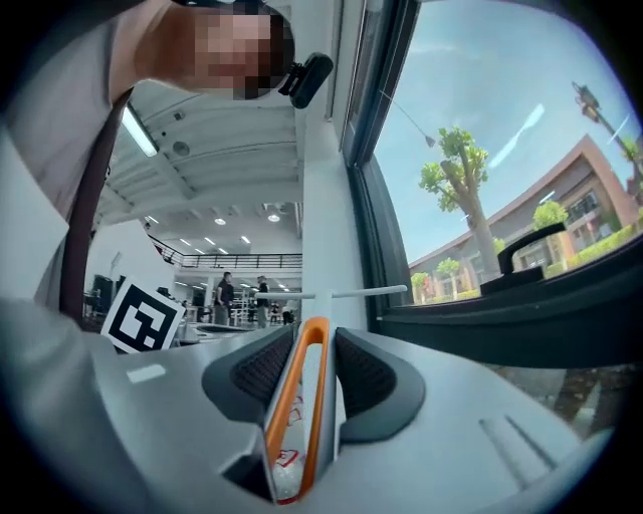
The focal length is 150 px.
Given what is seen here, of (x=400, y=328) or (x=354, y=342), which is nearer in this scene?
(x=354, y=342)

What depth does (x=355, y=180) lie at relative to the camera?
725mm

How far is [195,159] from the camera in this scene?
58.22 inches

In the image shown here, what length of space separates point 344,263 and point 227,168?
2134mm

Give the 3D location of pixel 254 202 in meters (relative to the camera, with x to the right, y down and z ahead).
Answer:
(-0.910, -0.736, 2.000)

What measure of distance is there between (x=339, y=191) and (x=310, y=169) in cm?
22.0

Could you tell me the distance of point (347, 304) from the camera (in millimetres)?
551

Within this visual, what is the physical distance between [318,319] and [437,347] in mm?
320

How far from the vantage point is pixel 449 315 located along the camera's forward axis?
0.729 feet

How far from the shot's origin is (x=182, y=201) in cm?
187.0

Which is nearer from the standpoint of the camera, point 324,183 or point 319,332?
point 319,332

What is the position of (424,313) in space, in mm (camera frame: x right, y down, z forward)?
(253, 143, 304)

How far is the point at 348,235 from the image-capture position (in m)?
0.647

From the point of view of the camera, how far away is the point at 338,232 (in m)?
0.649

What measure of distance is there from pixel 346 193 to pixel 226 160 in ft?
6.054

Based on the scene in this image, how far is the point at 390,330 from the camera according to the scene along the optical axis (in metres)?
0.446

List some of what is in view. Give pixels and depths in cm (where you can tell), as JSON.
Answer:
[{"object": "blade", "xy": [342, 294]}, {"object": "grip", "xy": [315, 329], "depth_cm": 10.2}]

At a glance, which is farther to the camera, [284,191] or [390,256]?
[284,191]
